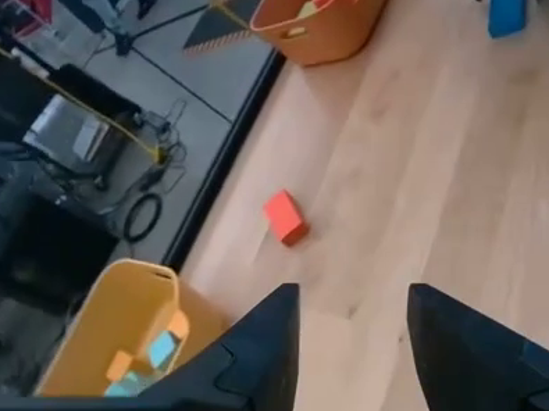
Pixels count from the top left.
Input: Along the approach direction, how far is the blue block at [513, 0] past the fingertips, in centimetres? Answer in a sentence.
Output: In the gripper's forward direction, the gap from the tips to the blue block at [513, 0] measures 37.5 cm.
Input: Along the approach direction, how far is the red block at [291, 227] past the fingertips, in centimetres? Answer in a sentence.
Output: In the gripper's forward direction, the gap from the tips to the red block at [291, 227] measures 31.8 cm.
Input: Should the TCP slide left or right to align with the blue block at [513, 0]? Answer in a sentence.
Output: The side of the gripper that the blue block at [513, 0] is on is the right.
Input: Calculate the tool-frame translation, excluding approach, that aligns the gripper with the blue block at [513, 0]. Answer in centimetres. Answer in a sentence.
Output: The alignment correction needed for the blue block at [513, 0] in the tool frame is 18.3 cm right and 11.5 cm up.
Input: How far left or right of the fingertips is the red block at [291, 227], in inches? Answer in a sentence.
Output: To line the gripper up with the red block at [291, 227], it needs to move 1.1 in left.
